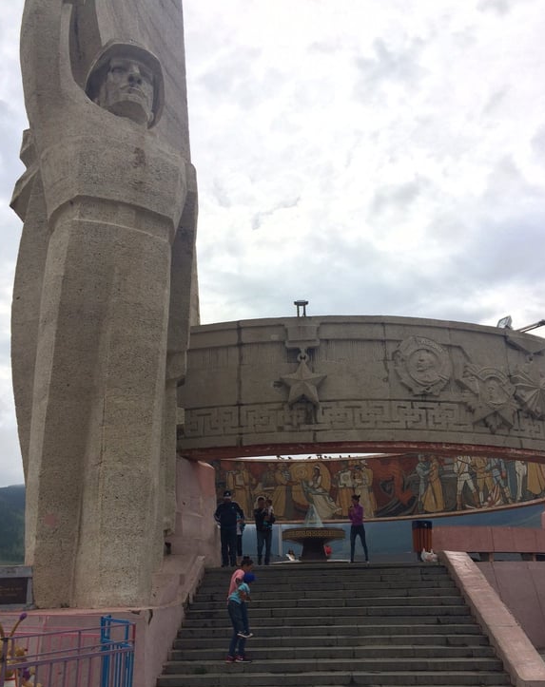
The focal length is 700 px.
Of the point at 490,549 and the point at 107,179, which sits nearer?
the point at 107,179

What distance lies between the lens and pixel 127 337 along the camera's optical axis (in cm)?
724

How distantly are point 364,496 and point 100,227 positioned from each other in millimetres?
16343

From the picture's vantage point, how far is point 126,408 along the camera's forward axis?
7011 mm

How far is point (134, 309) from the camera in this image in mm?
7359

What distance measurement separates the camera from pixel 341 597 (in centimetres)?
840

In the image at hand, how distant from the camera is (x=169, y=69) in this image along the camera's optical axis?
45.8 feet

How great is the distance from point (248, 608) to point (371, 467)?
1422cm

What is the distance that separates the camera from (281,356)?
1271 cm

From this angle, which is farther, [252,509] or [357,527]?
[252,509]

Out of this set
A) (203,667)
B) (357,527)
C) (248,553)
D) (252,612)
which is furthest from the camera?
(248,553)

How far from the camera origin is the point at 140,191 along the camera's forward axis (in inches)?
301

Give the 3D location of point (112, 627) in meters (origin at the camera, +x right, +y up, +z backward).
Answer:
(-1.22, -2.18, -5.37)

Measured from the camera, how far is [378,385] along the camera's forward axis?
12439mm

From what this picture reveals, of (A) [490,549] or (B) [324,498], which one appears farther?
(B) [324,498]

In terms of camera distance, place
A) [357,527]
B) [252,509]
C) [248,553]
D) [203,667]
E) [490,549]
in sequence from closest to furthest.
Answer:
[203,667] → [357,527] → [490,549] → [252,509] → [248,553]

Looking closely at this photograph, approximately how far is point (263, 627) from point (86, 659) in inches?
107

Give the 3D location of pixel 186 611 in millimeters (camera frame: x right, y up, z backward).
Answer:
(-986, -3092, -8076)

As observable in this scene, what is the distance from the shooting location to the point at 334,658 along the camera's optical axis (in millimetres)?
6865

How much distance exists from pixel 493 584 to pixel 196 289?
8.49m

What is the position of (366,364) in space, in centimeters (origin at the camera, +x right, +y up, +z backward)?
(169, -38, -1258)

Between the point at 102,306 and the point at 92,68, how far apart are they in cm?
321

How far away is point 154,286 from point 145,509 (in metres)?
2.37
